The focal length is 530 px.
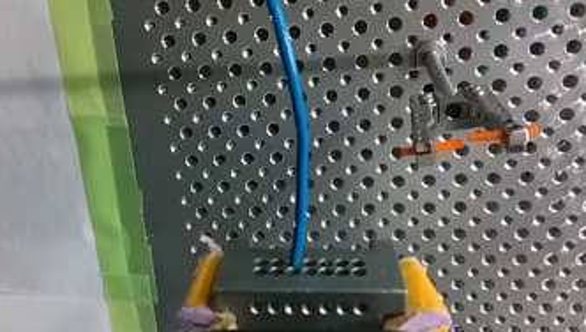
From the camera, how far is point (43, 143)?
0.388 metres

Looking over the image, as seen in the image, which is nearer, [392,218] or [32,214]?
[392,218]

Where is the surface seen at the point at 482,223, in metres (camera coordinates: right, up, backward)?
(0.127, -0.038, -0.353)

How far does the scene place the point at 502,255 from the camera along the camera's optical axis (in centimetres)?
35.9

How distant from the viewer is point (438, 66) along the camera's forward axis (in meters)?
0.272

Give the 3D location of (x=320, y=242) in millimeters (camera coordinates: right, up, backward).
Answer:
(20, -55, -378)

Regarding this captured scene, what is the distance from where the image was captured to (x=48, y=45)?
35.8 cm

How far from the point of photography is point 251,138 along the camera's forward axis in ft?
1.171

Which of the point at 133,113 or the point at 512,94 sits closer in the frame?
the point at 512,94

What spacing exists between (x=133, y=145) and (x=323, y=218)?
0.142m

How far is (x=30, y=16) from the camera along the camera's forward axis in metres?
0.353

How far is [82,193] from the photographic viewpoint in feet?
1.301

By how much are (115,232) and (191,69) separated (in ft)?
0.467

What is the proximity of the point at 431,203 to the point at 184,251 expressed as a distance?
0.185 meters

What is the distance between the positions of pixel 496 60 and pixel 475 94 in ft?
0.406

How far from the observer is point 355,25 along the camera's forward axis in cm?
32.4

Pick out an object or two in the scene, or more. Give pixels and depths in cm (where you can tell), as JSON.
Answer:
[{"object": "blue cable", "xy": [299, 126]}, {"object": "grey connector", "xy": [308, 272]}, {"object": "tabletop", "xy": [563, 260], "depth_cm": 35.3}]
